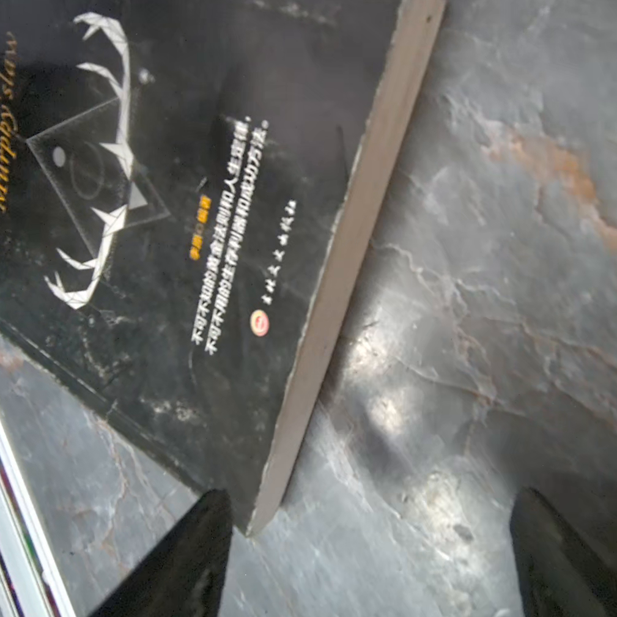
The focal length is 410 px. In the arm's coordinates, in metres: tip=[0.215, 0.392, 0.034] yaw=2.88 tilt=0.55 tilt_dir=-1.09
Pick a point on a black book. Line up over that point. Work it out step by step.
Black book: pixel (145, 137)
Spot straight below the gripper: (396, 464)
Error right in the image ≈ -0.074 m
Error up in the image ≈ 0.088 m
Image right, in the arm's axes = (cos(yaw), sin(yaw)) = (cos(2.88), sin(2.88)) = (-0.966, 0.259)
Image up, in the arm's axes = (-sin(yaw), cos(yaw)) = (-0.259, -0.966)
Move = error right × image right + error up × image up = -0.074 × (-0.966, 0.259) + 0.088 × (-0.259, -0.966) = (0.049, -0.104) m
New position = tip + move = (0.215, 0.392) + (0.049, -0.104) = (0.264, 0.288) m
Length of the move = √(0.049² + (-0.104)²) = 0.115 m
Lined up already (within 0.02 m)? 0.115 ≥ 0.02, so no
